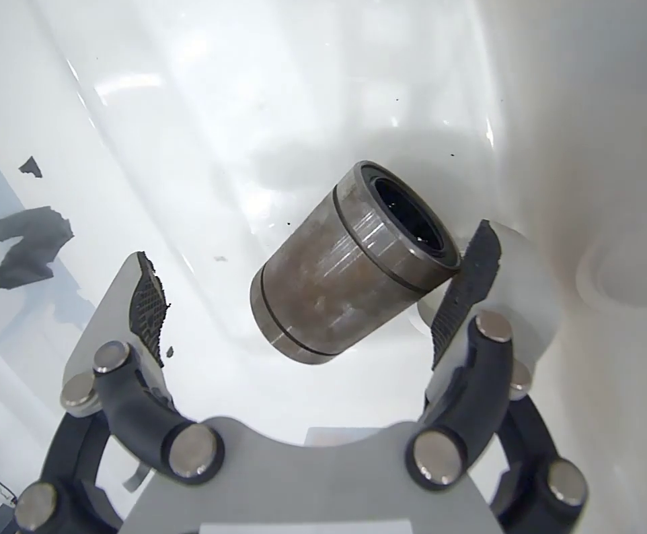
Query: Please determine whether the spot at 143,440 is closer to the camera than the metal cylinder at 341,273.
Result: Yep.
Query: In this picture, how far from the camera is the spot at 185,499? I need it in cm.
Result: About 5.6 cm.
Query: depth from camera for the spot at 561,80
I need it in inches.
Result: I'd estimate 3.8 in.
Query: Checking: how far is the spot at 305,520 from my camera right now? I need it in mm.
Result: I'd estimate 53 mm.
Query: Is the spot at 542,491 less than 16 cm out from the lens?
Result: Yep.
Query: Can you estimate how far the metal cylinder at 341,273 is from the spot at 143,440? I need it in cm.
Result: Around 6.7 cm, point to point.
